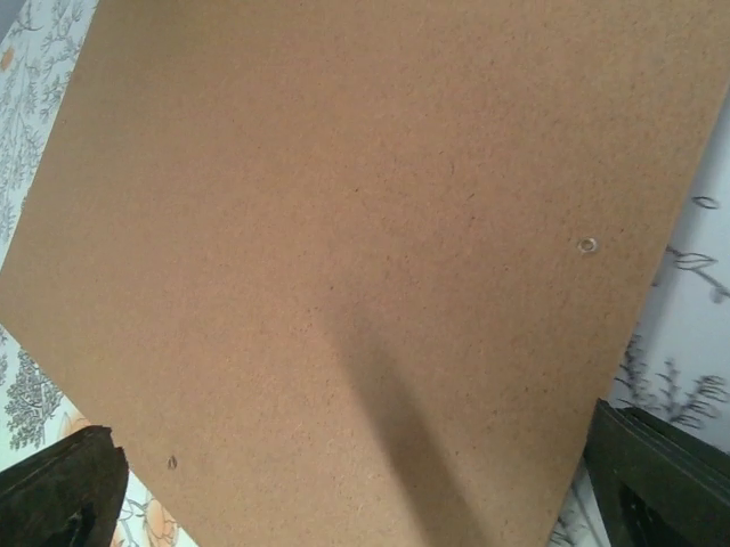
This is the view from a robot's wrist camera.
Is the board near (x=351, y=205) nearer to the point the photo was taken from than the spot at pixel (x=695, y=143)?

No

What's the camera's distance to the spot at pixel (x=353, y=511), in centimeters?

12.6 cm or so.

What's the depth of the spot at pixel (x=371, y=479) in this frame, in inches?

Roughly 4.9 in.

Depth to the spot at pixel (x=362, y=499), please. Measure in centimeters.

That's 12.6 cm.

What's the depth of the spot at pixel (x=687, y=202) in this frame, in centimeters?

The spot at pixel (x=687, y=202) sits about 10.2 cm away.

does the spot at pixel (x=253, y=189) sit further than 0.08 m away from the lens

Yes

